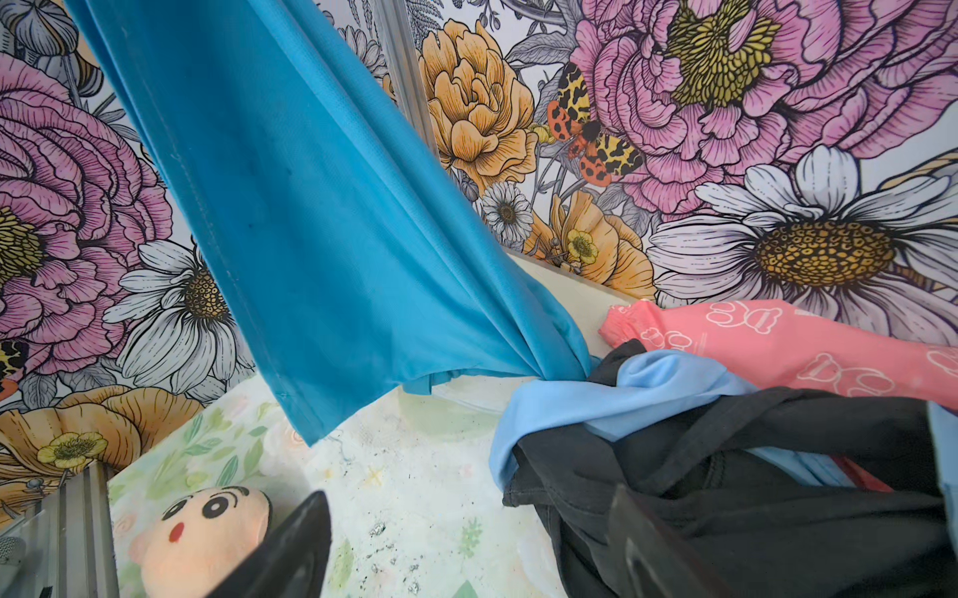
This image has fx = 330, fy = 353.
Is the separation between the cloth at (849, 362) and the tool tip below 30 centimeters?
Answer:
No
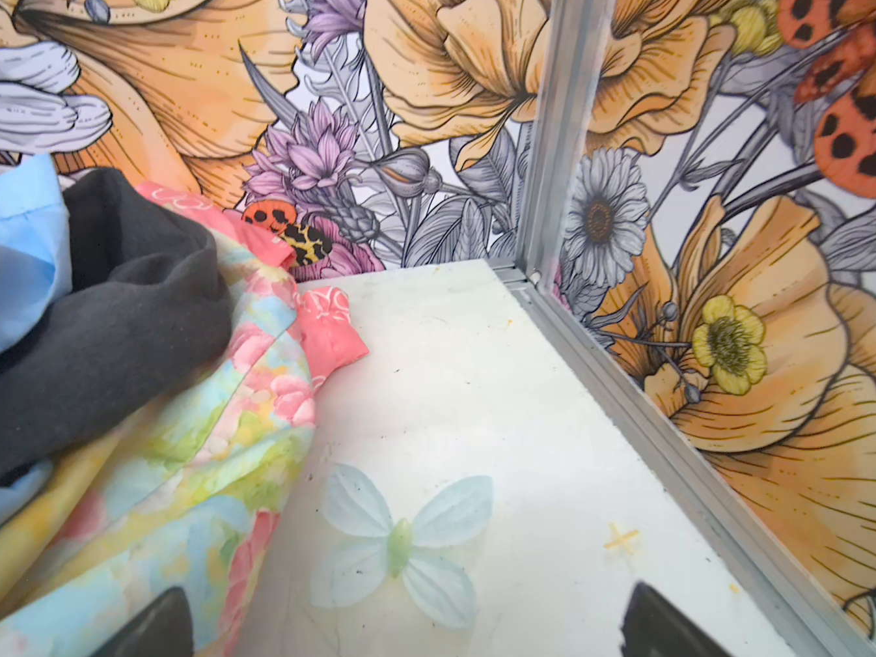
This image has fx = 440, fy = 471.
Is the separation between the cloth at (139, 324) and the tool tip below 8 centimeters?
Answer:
No
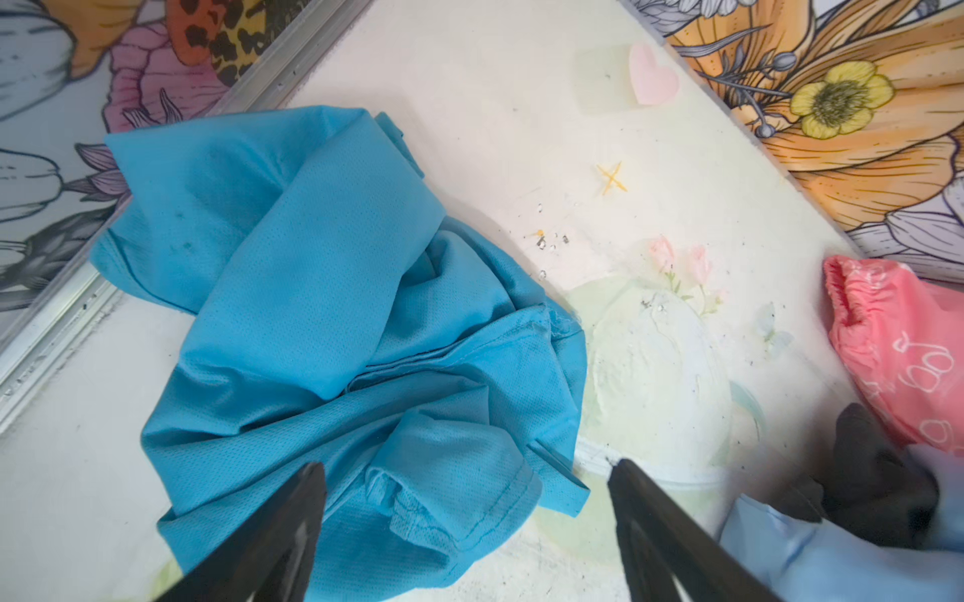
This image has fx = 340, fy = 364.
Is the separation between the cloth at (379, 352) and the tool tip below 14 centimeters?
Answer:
Yes
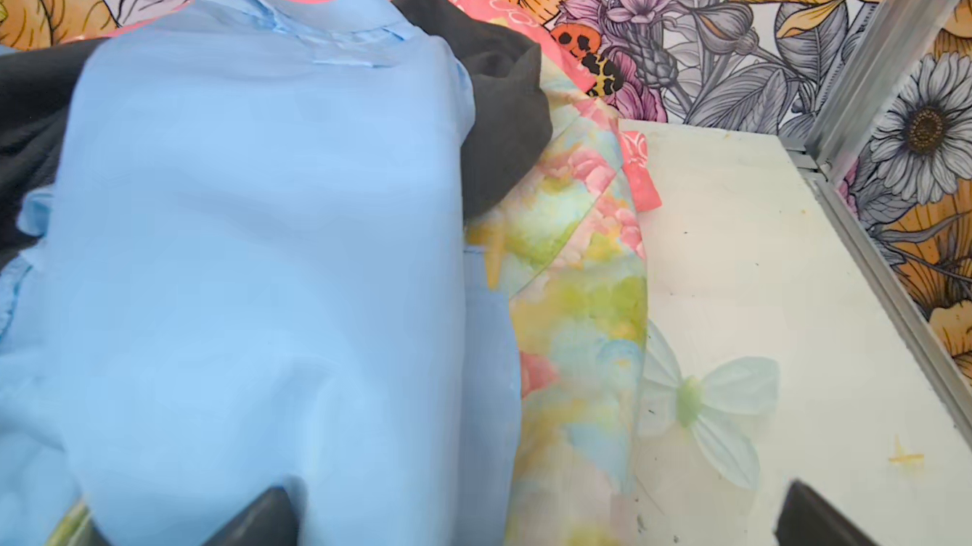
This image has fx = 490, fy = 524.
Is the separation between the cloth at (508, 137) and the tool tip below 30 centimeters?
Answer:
Yes
